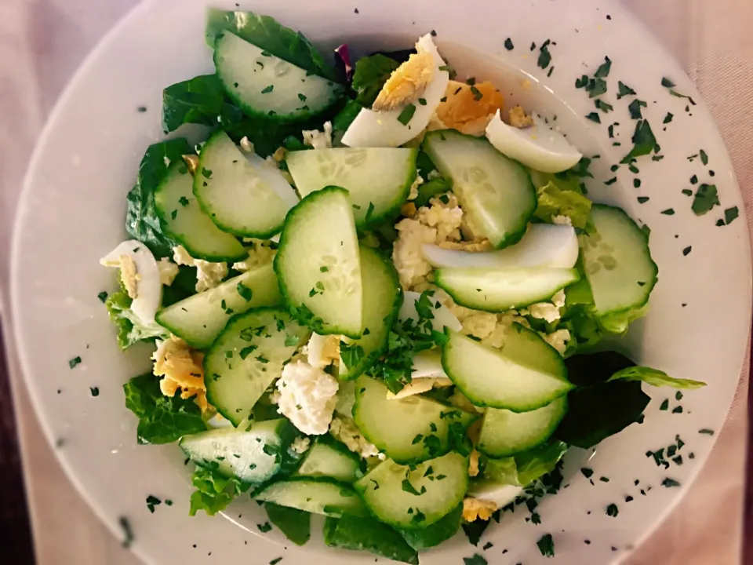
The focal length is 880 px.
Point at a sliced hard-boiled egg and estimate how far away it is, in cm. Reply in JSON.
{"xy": [518, 253], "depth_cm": 29.3}
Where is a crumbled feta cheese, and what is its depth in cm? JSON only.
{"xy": [307, 397], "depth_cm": 29.1}
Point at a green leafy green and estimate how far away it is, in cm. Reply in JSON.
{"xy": [269, 39], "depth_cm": 29.5}
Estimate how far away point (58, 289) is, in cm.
30.8
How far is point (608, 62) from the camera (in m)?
0.296
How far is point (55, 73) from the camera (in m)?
0.348
